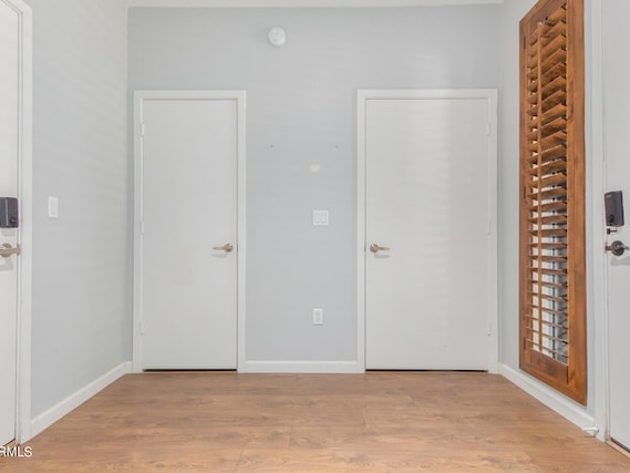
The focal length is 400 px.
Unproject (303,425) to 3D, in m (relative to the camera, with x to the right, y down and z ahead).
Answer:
(-0.06, 0.97, 2.05)

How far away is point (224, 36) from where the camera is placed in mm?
2939

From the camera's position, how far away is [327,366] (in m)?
2.92

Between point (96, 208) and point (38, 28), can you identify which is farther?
point (96, 208)

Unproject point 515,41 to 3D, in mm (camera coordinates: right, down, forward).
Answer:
(1348, -1312, 2717)

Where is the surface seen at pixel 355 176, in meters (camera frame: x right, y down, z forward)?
(0.30, -0.44, 2.94)

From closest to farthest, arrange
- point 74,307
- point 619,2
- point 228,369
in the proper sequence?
1. point 619,2
2. point 74,307
3. point 228,369

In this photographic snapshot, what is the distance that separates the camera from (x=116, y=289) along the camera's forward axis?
281 cm

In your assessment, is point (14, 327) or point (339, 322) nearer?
point (14, 327)

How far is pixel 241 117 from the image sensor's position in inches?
115

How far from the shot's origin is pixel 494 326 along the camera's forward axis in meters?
2.91

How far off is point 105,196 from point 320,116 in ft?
5.24

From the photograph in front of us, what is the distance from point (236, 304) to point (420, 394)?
140 centimetres

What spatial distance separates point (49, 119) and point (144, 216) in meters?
1.00

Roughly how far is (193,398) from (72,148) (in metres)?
1.63

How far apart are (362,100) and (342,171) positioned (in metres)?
0.54

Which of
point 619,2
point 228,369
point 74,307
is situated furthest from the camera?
point 228,369

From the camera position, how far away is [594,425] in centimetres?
196

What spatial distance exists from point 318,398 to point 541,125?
2.07m

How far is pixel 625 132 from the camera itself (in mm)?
1790

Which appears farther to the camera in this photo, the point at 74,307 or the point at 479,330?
the point at 479,330

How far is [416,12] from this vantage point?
294 cm

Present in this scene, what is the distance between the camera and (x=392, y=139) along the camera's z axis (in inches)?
116
